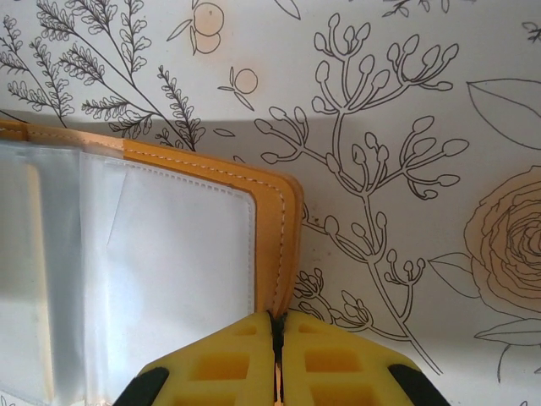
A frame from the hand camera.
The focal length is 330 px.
Query: Point (169, 96) — depth?
(a) 4 in
(b) 6 in
(c) 10 in
Result: a
Query: What's the distance between point (188, 109) and point (400, 372)? Round it.
Result: 3 in
Query: Which is nearer in depth, point (400, 372) or point (188, 109)?
(a) point (400, 372)
(b) point (188, 109)
Result: a
Query: Kindly provide the distance between point (169, 96) and point (521, 221).
(a) 6 in
(b) 8 in
(c) 12 in
(d) 4 in
Result: d
